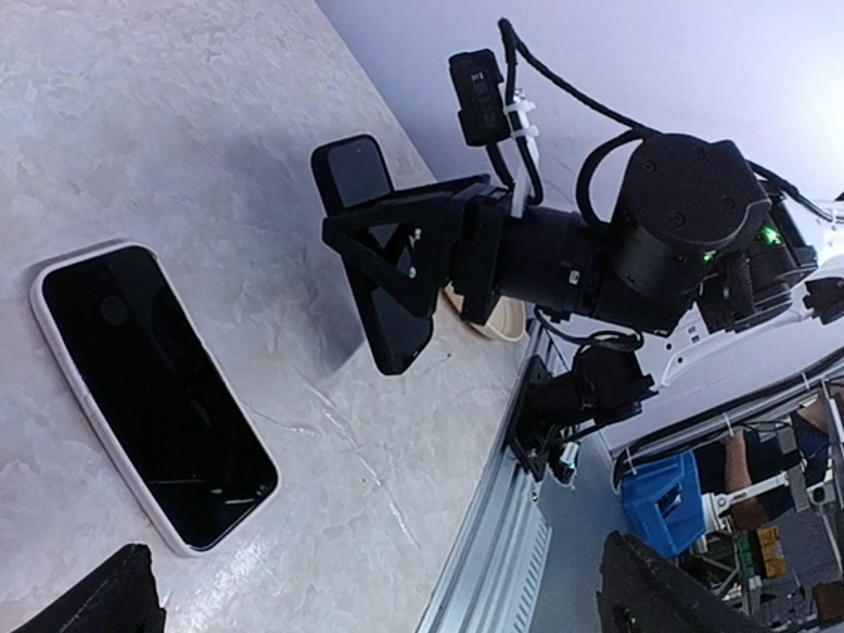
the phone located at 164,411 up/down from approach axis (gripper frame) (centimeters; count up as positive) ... -5
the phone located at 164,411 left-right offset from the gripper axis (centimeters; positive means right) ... -10
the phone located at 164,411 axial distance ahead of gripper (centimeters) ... 12
